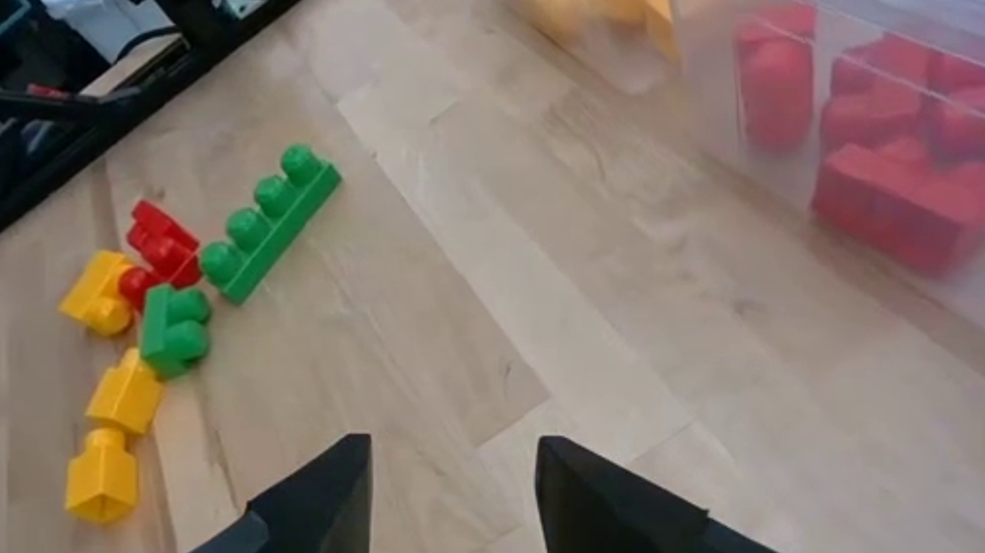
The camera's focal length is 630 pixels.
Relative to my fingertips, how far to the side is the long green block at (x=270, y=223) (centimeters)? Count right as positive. -11
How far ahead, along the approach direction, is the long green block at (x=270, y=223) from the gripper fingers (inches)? 15
